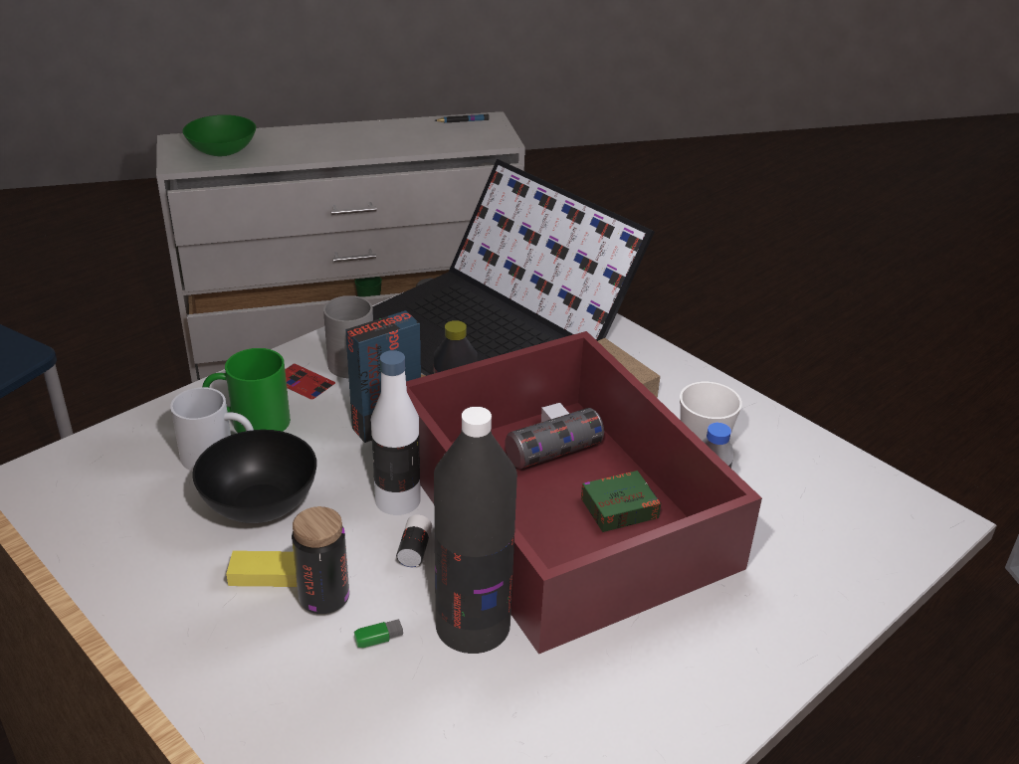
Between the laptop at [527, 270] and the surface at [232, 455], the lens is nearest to the surface at [232, 455].
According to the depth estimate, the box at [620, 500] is 1.4m from the camera.
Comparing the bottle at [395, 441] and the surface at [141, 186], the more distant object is the surface at [141, 186].
